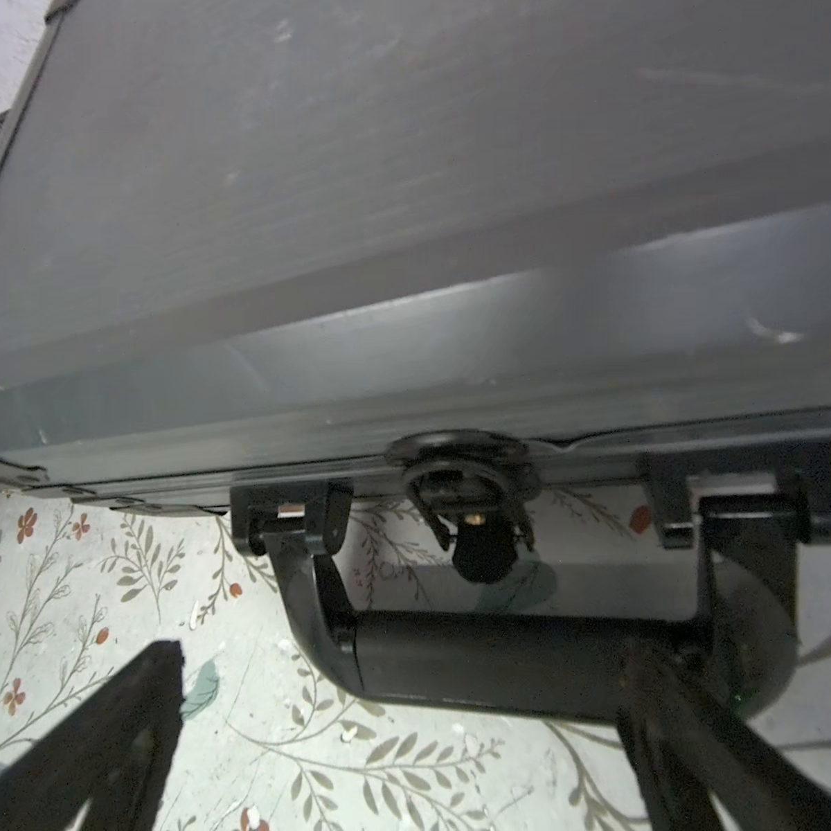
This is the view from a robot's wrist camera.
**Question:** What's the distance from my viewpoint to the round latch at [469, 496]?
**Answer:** 109 mm.

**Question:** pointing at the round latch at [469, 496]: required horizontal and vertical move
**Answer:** Right 15 mm, then up 22 mm.

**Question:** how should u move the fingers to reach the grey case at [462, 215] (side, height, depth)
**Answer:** Right 10 mm, then up 80 mm, then forward 23 mm.

